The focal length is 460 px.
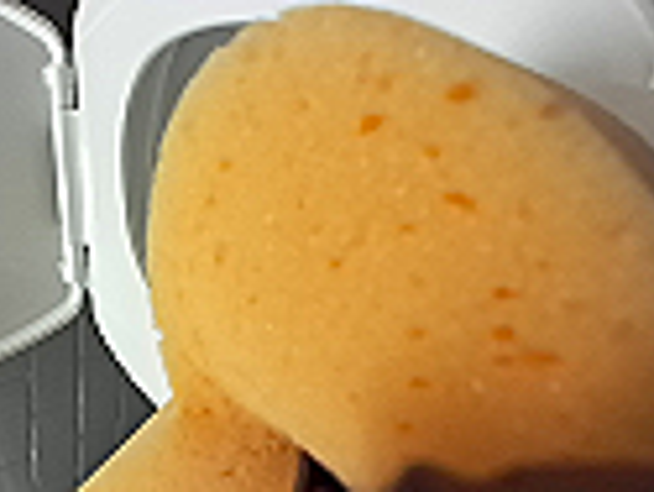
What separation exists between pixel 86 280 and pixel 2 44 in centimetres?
23.1

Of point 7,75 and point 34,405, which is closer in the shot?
point 7,75

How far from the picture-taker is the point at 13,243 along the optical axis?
1.344 ft

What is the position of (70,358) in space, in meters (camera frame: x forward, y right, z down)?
(0.744, -0.444, 0.195)

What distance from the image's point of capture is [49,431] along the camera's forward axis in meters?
0.75

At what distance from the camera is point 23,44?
392 mm

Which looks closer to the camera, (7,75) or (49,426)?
(7,75)

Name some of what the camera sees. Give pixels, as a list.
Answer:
- orange sponge (410, 264)

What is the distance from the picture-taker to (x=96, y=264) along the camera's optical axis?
1.387 ft

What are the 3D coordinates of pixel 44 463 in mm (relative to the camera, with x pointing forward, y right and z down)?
(761, -506, 390)

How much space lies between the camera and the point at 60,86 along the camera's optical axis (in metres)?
0.40

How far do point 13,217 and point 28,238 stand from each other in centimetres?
2.4

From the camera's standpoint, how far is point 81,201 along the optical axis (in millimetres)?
415

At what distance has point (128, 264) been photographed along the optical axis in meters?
0.39

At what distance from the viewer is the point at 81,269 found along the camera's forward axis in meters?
0.43

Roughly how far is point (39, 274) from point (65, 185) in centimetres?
9.5

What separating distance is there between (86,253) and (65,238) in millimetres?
25
